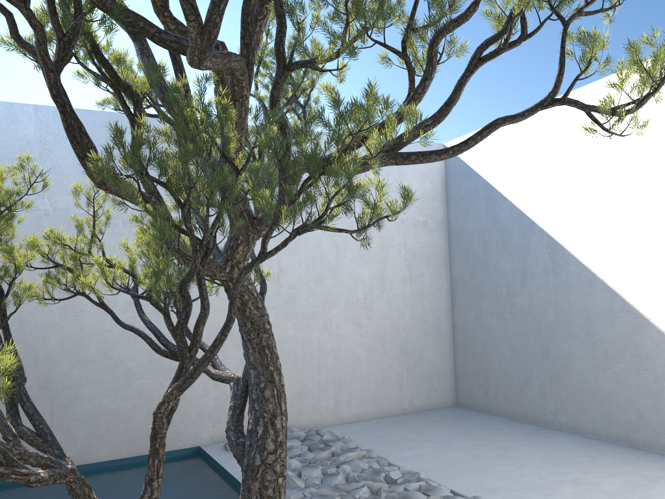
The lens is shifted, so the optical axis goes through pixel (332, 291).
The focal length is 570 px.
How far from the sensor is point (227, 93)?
1.71 m

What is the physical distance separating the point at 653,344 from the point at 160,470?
3612 millimetres

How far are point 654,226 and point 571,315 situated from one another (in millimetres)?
974

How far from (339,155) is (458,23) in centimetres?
39

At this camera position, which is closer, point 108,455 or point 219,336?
point 219,336

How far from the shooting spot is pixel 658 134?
13.0 ft

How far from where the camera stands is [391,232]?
5729mm

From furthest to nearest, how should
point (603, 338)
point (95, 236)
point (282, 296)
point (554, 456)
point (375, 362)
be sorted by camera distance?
point (375, 362), point (282, 296), point (603, 338), point (554, 456), point (95, 236)

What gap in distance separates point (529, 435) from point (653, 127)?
2.50 m

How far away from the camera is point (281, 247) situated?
1.34 metres

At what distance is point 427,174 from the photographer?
19.5 ft

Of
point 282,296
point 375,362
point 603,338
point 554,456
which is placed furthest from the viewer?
point 375,362

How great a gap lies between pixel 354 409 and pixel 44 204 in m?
3.19

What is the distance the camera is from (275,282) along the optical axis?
5.16 m

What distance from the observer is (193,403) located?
4.80m

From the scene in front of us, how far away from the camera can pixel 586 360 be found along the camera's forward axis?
4.56 meters

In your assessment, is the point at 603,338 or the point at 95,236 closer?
the point at 95,236

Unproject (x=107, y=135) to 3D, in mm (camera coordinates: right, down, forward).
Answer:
(-1786, -1236, 4560)

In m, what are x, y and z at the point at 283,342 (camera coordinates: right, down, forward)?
(-0.44, 0.46, 5.18)

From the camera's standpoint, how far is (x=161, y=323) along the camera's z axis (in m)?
4.71

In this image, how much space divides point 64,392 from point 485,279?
150 inches

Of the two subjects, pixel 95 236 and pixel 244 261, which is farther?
pixel 95 236

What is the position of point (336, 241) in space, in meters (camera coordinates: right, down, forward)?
(0.03, -0.47, 5.45)
